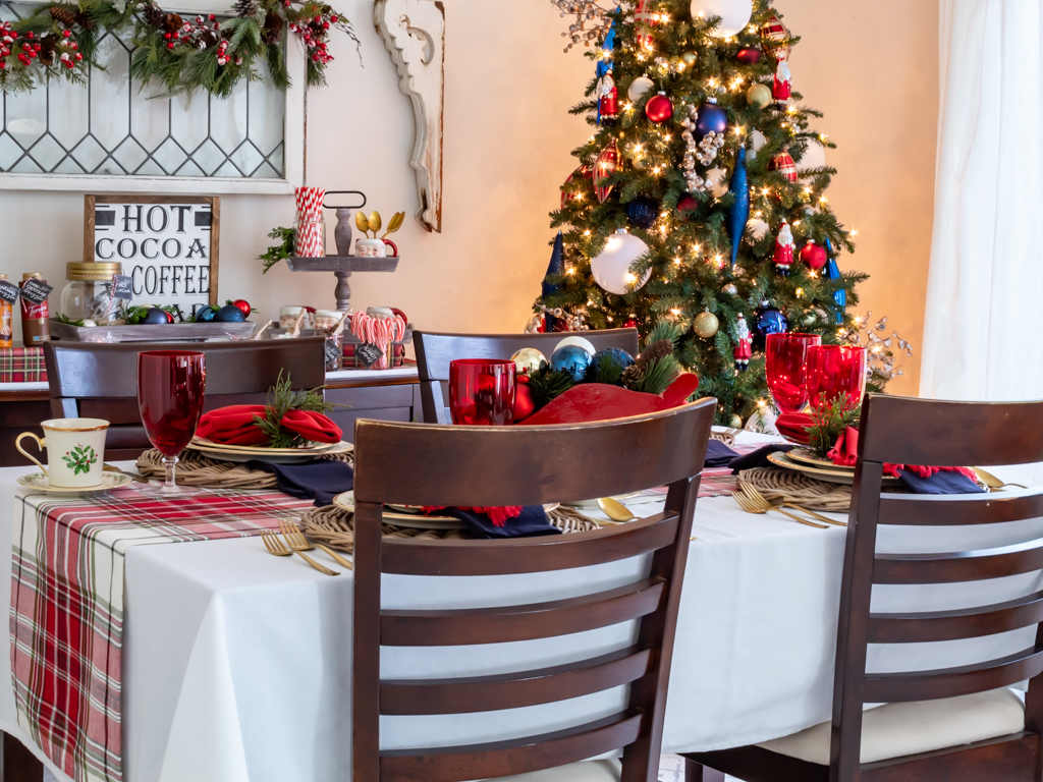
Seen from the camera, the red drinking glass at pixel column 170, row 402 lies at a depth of 2.00 m.
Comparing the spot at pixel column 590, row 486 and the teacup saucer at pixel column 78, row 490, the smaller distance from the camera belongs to the spot at pixel column 590, row 486.
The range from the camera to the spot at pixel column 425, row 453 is 1.63 m.
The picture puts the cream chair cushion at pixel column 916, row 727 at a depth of 2.14 m.
